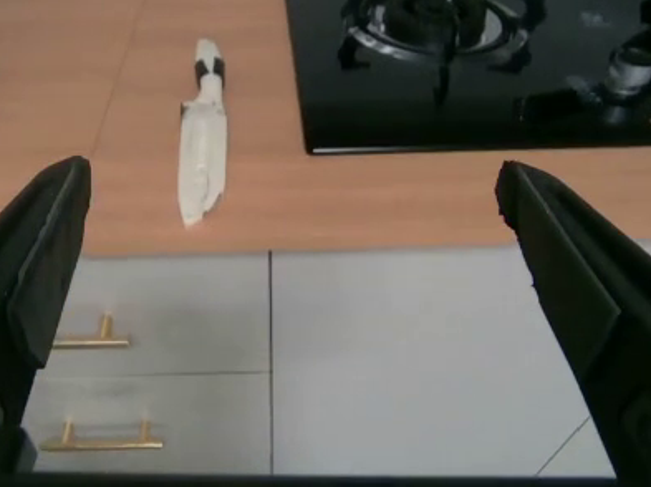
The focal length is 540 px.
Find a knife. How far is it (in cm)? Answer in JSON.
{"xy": [202, 148], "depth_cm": 48.1}
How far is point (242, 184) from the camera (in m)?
0.461
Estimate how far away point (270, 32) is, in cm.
63.7
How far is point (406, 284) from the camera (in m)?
0.459
